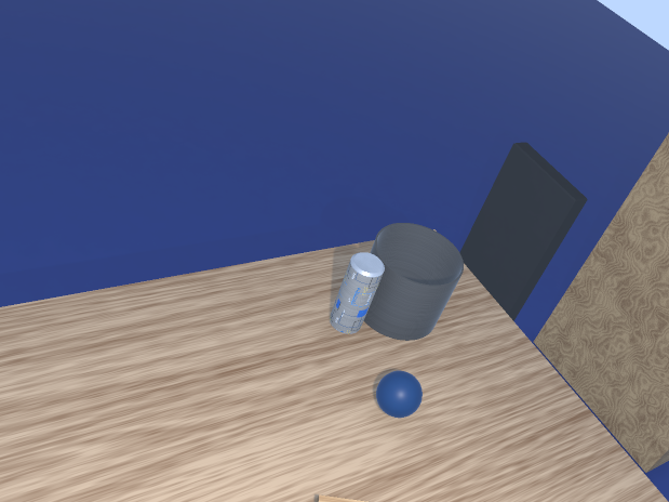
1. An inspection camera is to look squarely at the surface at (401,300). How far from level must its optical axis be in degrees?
1
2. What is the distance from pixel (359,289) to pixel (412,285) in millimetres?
81
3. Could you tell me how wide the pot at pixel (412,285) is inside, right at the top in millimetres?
142
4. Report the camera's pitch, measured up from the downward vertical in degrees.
51
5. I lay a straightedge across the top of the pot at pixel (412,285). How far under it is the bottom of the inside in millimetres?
123
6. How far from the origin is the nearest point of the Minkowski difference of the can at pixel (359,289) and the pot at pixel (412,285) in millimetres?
5
